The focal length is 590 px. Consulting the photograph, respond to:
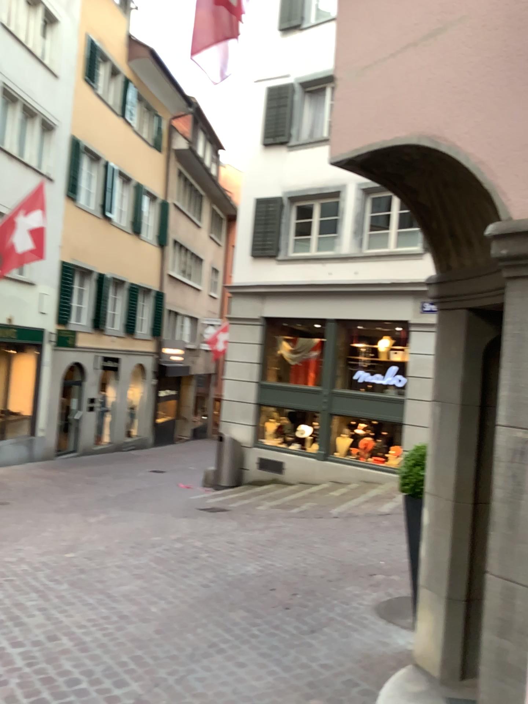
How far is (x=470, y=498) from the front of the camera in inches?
124

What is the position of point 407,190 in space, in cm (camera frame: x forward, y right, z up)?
(309, 75, 84)

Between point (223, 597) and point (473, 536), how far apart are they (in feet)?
7.21

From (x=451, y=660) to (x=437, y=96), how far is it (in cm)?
277

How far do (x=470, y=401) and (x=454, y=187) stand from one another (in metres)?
1.13

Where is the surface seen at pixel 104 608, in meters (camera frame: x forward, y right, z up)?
(4.18, -1.14, -1.83)

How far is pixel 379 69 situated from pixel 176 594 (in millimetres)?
3871

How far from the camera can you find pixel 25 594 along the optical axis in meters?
4.29

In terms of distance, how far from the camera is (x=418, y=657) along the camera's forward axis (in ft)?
10.6

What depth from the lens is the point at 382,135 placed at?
254cm

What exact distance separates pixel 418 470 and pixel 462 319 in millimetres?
1139

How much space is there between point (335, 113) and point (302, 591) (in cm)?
367

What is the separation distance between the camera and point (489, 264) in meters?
2.83

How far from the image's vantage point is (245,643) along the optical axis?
12.5ft

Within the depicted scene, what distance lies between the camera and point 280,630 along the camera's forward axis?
4039 mm

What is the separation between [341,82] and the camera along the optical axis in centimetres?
277

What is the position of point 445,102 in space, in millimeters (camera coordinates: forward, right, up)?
(2316, 711, 978)

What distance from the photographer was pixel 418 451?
382cm
